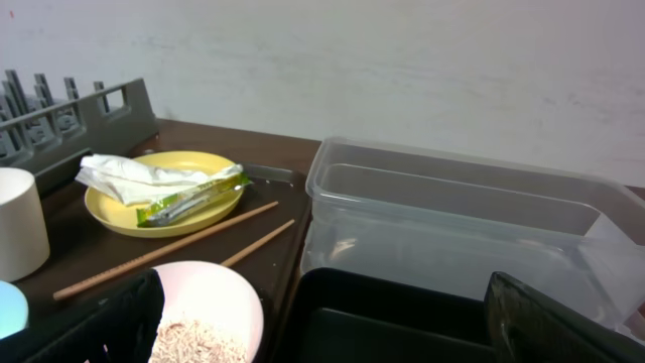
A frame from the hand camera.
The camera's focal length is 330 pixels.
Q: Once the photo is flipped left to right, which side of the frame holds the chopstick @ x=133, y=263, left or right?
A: Right
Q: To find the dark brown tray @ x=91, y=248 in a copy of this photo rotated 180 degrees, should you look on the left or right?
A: Right
